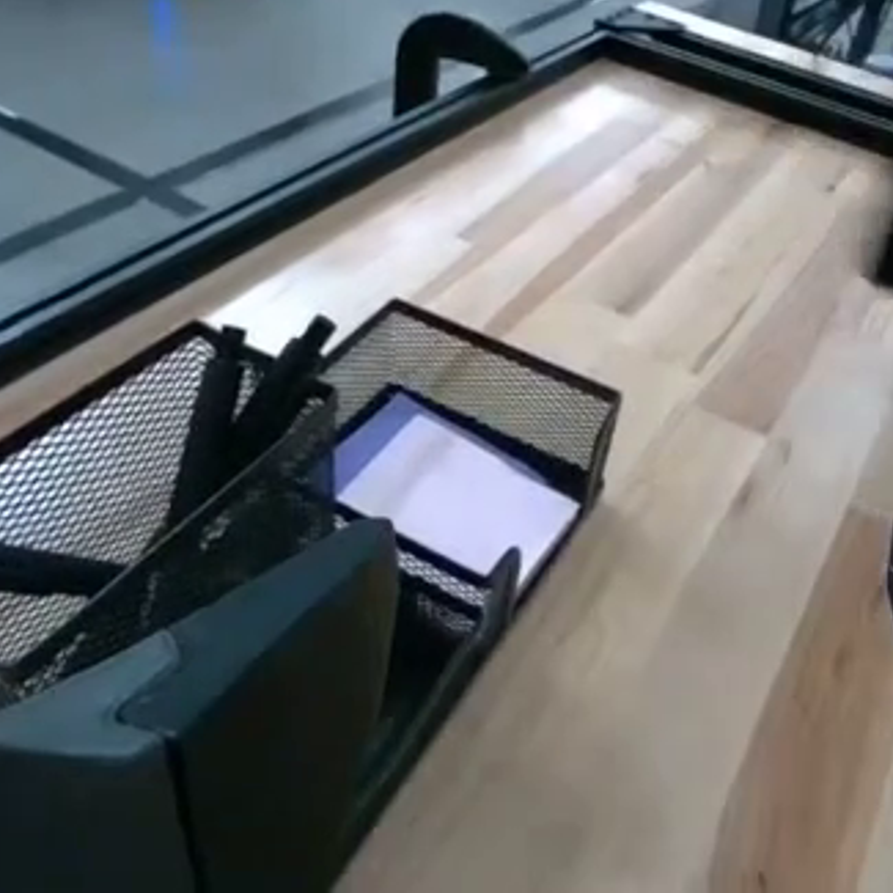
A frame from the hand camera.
The range from the camera to the organizer at column 67, row 493 is 22.8cm.
Centering the tool tip on the organizer at column 67, row 493 calls for a sideways translation of 14.2cm left.
